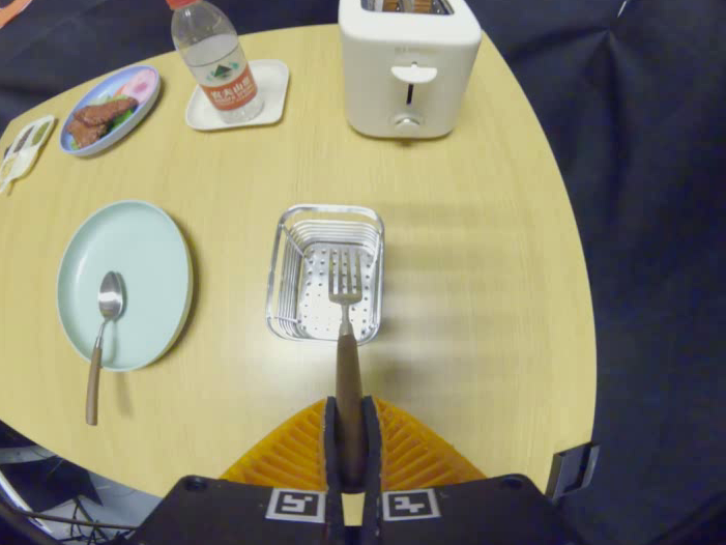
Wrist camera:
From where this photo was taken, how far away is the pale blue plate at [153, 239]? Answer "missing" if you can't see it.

approx. 30.8cm

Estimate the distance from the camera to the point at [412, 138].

approx. 35.0cm

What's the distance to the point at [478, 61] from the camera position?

approx. 39.0cm

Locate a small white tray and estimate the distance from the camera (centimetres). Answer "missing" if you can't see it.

[272, 92], 36.0cm

